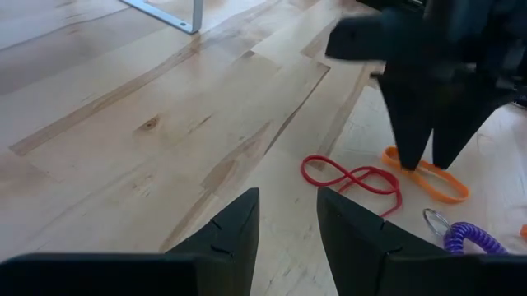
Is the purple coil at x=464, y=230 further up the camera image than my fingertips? no
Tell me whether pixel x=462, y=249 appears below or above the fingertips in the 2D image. below
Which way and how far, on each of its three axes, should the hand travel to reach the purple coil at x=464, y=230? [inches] right by 5.0 inches / down by 2.4 inches / forward by 2.3 inches
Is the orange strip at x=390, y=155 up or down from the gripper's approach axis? down
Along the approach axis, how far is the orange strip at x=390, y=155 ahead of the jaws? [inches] 4.9 inches
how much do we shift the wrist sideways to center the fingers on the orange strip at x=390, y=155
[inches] right by 3.9 inches
